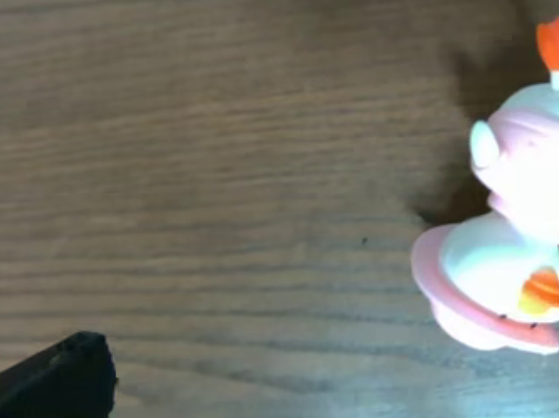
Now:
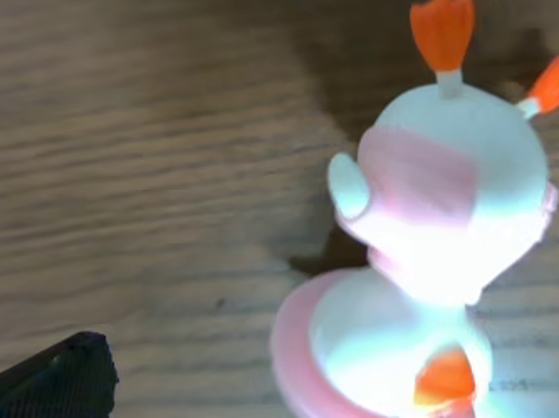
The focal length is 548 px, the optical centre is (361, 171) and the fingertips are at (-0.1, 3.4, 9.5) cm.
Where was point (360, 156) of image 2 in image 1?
[491, 126]
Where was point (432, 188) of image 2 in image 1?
[543, 149]
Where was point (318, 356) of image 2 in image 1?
[446, 269]
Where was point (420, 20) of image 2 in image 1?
[543, 34]
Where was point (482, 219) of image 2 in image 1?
out of view
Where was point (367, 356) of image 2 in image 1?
[487, 262]
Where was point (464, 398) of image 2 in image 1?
[554, 309]
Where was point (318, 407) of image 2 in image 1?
[445, 300]
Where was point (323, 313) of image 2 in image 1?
[452, 239]
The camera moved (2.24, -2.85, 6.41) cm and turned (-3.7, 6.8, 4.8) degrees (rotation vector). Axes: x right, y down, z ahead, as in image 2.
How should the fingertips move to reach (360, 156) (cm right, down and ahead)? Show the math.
Match in image 1: (491, 126)
Lens distortion: small
Corrected for the turn = (491, 126) rotated by (3.7, -6.8, -4.8) degrees = (419, 83)
Parallax in y = 83 − 156 = -73 px
Pixels from centre = 83 − 171 = -88 px
Depth = (focal length × move down − pixels from centre × move ahead) / parallax = (548 × (-2.85) − (-88) × 6.41) / (-73) = (-1561.8 − (-564.08)) / (-73) = -997.72 / (-73) = 13.7 cm
Right of the camera = (x − centre x) × depth / focal length = (360 − 361) × 13.7 / 548 = 0.0 cm
Down from the camera = (y − centre y) × depth / focal length = (156 − 171) × 13.7 / 548 = -0.4 cm
Offset = (right, down, depth) − fingertips = (0.0, -0.4, 13.7) − (-0.1, 3.4, 9.5) = (0.1, -3.8, 4.2) cm
Between the fingers? no
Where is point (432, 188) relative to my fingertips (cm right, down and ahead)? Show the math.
Match in image 1: (543, 149)
Lens distortion: small
Corrected for the turn = (543, 149) rotated by (3.7, -6.8, -4.8) degrees = (470, 103)
Parallax in y = 103 − 188 = -85 px
Pixels from centre = 103 − 171 = -68 px
Depth = (focal length × move down − pixels from centre × move ahead) / parallax = (548 × (-2.85) − (-68) × 6.41) / (-85) = (-1561.8 − (-435.88)) / (-85) = -1125.92 / (-85) = 13.2 cm
Right of the camera = (x − centre x) × depth / focal length = (432 − 361) × 13.2 / 548 = 1.7 cm
Down from the camera = (y − centre y) × depth / focal length = (188 − 171) × 13.2 / 548 = 0.4 cm
Offset = (right, down, depth) − fingertips = (1.7, 0.4, 13.2) − (-0.1, 3.4, 9.5) = (1.8, -3.0, 3.7) cm
Between the fingers? no
